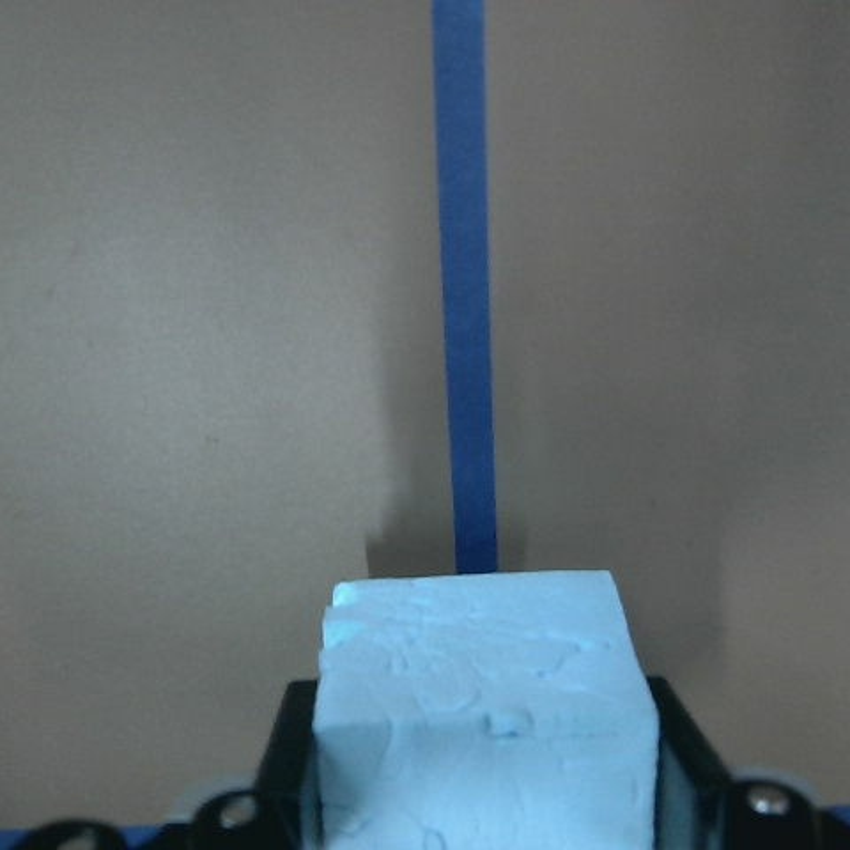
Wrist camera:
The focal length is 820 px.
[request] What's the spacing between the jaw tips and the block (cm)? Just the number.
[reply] 2.2
